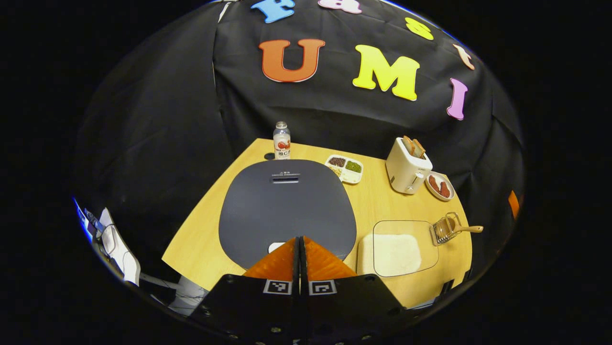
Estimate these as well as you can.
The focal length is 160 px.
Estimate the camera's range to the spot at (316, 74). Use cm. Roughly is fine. 57
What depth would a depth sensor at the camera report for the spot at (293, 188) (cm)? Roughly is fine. 25
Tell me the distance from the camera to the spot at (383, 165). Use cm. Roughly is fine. 66
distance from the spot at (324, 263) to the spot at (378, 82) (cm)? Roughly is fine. 80
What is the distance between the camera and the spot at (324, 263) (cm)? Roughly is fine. 9
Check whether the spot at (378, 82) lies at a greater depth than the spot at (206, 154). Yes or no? no
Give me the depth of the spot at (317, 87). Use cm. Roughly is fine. 62
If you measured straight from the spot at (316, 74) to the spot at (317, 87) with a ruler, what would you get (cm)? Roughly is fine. 8
